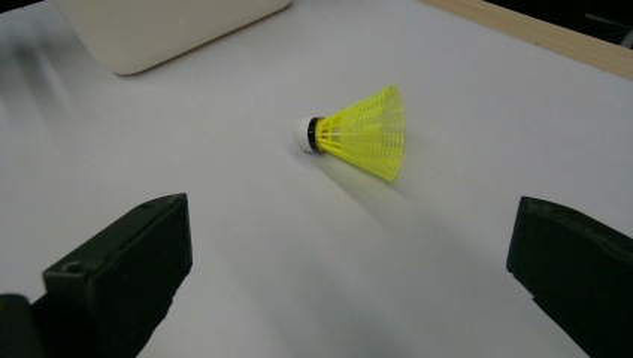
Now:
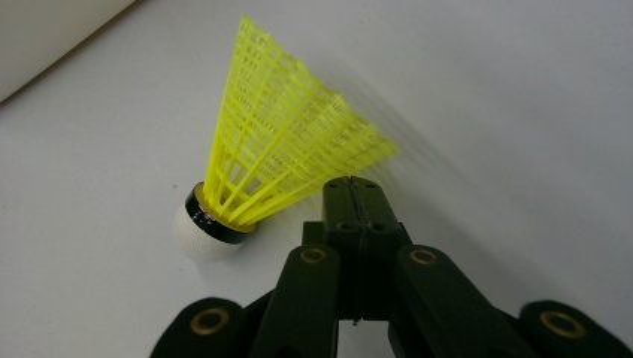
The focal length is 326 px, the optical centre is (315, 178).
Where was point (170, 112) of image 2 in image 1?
[255, 72]
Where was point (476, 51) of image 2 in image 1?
[396, 53]
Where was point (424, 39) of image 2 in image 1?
[375, 49]
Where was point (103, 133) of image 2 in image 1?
[214, 80]
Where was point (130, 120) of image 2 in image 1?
[231, 75]
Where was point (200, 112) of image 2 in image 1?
[272, 72]
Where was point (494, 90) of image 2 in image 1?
[404, 64]
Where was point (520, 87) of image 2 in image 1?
[413, 63]
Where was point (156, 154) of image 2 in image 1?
[250, 86]
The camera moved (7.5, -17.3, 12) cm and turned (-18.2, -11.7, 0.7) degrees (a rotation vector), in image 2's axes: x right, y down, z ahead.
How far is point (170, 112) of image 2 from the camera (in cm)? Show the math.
Match in image 1: (255, 72)
Lens distortion: small
Corrected for the turn = (255, 72) rotated by (18.2, 11.7, -0.7) degrees = (316, -57)
Shift in y = -57 - 112 = -169 px
Pixels from centre = -57 - 178 = -235 px
Depth = (focal length · move down - pixels from centre · move ahead) / shift = (326 · (-17.3) - (-235) · 12) / (-169) = (-5639.8 - (-2820)) / (-169) = -2819.8 / (-169) = 16.7 cm
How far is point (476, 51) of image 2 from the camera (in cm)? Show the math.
Match in image 1: (396, 53)
Lens distortion: small
Corrected for the turn = (396, 53) rotated by (18.2, 11.7, -0.7) degrees = (497, -109)
Shift in y = -109 - 51 = -160 px
Pixels from centre = -109 - 178 = -287 px
Depth = (focal length · move down - pixels from centre · move ahead) / shift = (326 · (-17.3) - (-287) · 12) / (-160) = (-5639.8 - (-3444)) / (-160) = -2195.8 / (-160) = 13.7 cm
